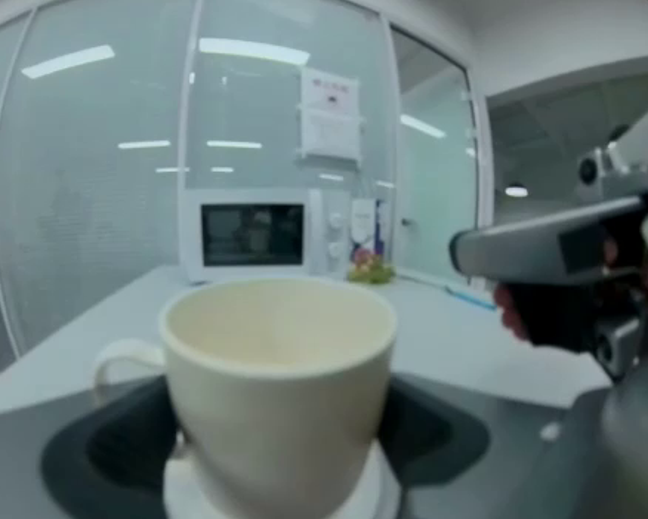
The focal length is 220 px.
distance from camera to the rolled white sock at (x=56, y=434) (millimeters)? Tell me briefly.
I can't tell, because I don't see any rolled white sock.
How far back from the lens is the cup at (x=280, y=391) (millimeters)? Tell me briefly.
The camera is separated from the cup at (x=280, y=391) by 39 mm.
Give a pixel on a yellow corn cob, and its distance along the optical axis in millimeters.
I can't see the yellow corn cob here.
